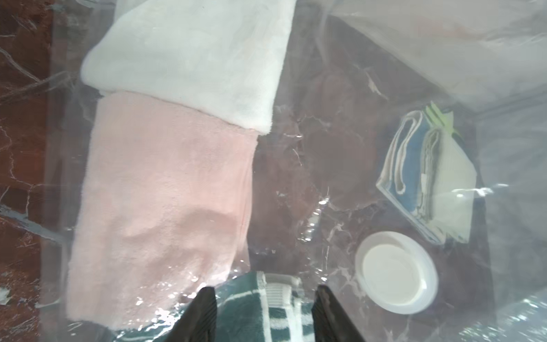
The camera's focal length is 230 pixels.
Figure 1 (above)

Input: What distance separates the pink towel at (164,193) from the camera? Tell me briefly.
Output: Roughly 19 centimetres from the viewpoint.
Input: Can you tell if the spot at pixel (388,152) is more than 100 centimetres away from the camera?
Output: No
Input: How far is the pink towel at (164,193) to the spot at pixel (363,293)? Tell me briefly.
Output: Best guess: 34 centimetres.
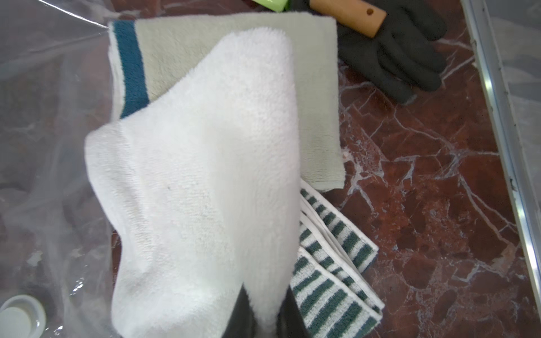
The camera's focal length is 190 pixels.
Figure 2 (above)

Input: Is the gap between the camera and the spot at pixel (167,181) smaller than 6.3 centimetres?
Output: No
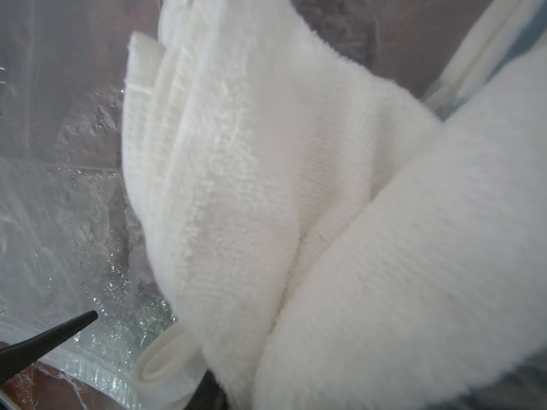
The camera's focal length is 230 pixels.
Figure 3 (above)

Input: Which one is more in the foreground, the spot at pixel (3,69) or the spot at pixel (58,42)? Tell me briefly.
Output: The spot at pixel (58,42) is closer to the camera.
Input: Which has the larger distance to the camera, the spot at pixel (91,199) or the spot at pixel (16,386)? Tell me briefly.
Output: The farther one is the spot at pixel (16,386).
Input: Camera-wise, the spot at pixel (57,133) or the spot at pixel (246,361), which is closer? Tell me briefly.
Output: The spot at pixel (246,361), by the look of it.
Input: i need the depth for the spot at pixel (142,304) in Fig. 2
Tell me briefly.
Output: Looks like 14 centimetres.
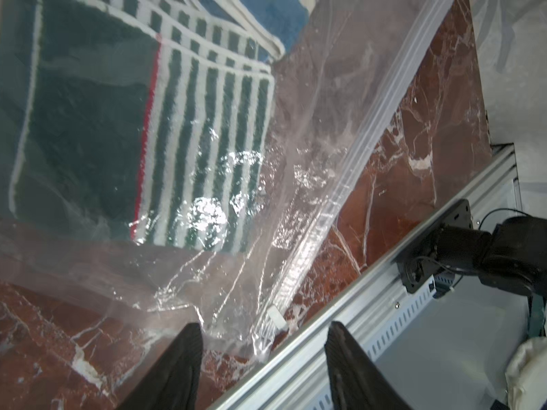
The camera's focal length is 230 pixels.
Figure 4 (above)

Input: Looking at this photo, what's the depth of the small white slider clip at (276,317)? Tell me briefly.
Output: That's 28 centimetres.
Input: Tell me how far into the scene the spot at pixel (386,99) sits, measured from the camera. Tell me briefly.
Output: Around 34 centimetres.
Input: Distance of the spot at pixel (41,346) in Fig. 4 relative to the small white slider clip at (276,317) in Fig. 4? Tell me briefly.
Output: About 22 centimetres, straight-line.
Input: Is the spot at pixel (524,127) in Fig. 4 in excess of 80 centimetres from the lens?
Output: No
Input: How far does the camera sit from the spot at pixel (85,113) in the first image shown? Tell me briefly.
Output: Approximately 23 centimetres.
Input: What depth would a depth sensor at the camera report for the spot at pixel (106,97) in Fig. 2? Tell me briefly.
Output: Maybe 24 centimetres.
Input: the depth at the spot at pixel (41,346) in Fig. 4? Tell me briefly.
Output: It's roughly 18 centimetres from the lens.
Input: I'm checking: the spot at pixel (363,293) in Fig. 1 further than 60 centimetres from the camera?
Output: No
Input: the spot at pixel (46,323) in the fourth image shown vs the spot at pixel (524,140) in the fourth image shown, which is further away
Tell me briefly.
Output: That's the spot at pixel (524,140) in the fourth image shown.
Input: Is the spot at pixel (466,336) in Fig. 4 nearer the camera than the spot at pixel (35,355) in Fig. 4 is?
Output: No
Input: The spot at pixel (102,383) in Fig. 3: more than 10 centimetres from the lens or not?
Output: Yes
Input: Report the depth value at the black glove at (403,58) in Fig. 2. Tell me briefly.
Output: The black glove at (403,58) in Fig. 2 sits about 20 centimetres away.
